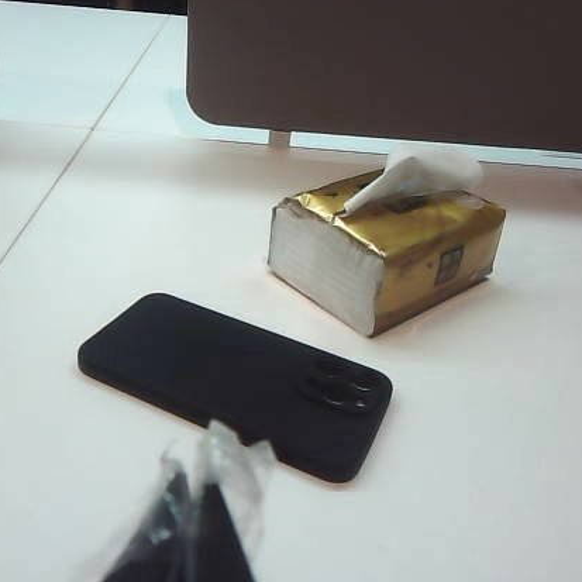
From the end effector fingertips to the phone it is 25.4 cm.
